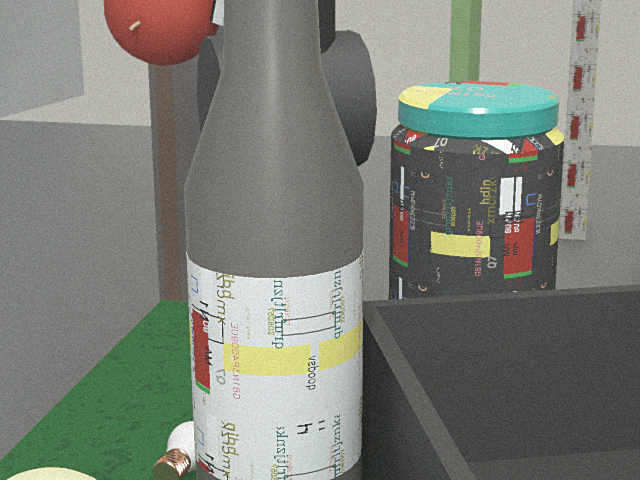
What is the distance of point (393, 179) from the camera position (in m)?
0.564

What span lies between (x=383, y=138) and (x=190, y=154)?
2.834 m

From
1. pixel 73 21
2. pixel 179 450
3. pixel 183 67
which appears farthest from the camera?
pixel 73 21

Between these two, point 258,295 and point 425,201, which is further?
point 425,201

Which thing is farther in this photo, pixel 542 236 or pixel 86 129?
pixel 86 129

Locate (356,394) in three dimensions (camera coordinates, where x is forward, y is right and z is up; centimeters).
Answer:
(39.8, 1.3, -5.3)

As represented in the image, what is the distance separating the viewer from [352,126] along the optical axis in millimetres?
454

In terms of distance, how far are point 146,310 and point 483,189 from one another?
255.0 cm

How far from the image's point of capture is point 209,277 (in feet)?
1.229

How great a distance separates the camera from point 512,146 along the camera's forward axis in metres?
0.529

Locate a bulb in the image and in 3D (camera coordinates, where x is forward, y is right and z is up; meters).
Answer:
(177,454), at (0.464, -0.057, -0.086)

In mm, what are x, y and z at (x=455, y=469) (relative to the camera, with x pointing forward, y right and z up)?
(329, 39, -65)

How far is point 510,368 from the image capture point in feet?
1.548

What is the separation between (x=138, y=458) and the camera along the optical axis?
493 millimetres

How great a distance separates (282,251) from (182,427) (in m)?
0.142

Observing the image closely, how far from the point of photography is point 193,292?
1.264ft

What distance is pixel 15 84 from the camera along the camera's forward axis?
552.4 centimetres

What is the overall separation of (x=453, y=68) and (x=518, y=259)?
3166 mm
